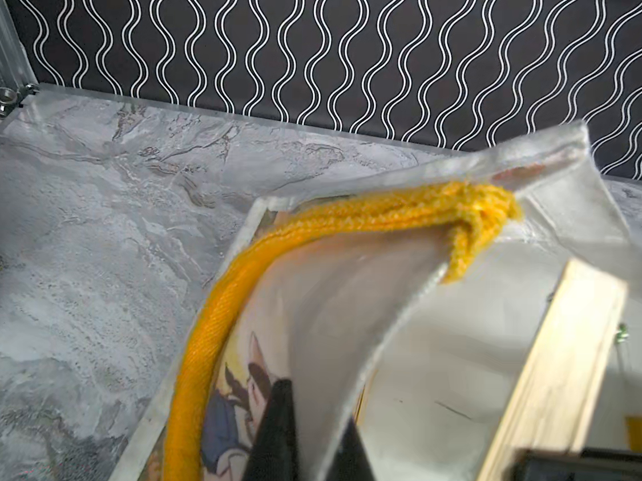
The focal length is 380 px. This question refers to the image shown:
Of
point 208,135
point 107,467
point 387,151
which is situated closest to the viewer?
point 107,467

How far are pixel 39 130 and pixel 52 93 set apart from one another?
7.3 centimetres

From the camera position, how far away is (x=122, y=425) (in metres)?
0.291

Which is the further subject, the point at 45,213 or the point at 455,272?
the point at 45,213

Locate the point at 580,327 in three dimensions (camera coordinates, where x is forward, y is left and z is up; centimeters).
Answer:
(17.6, -11.3, -3.4)

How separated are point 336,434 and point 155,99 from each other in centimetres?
55.6

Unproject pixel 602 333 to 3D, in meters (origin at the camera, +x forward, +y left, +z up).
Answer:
(0.176, -0.122, -0.036)

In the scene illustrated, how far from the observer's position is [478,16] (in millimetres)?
436

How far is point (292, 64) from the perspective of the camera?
0.484 m

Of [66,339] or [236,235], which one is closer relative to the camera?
[66,339]

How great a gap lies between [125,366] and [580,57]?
0.597 metres

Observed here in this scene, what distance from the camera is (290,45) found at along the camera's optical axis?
18.36 inches

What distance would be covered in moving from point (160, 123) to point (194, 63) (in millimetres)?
90

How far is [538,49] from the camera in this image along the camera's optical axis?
0.463 m

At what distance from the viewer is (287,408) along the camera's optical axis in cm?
8.5

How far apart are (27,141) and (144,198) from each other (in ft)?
0.526

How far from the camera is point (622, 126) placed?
1.761 ft

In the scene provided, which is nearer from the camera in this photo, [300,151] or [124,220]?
[124,220]

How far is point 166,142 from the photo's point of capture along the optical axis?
45.8cm

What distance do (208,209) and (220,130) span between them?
0.127m

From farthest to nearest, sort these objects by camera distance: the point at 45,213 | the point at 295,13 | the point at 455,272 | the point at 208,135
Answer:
1. the point at 208,135
2. the point at 295,13
3. the point at 45,213
4. the point at 455,272

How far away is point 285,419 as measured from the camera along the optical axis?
83 millimetres

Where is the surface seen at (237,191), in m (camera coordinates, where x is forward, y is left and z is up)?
(0.436, 0.098, 0.055)
